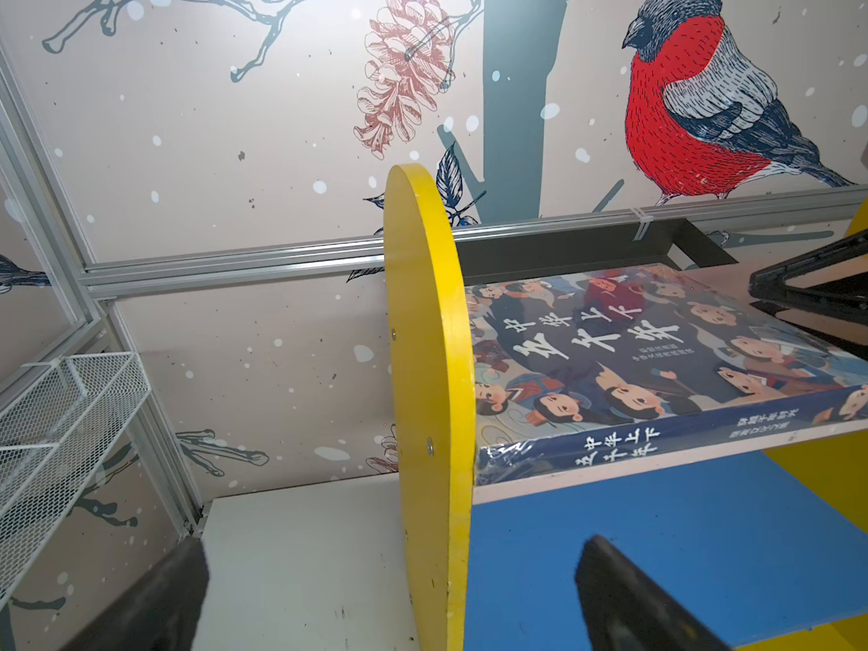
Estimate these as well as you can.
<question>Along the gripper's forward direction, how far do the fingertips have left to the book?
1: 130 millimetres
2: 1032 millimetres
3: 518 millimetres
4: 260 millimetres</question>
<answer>1</answer>
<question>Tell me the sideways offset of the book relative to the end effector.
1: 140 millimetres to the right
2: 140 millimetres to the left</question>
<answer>1</answer>
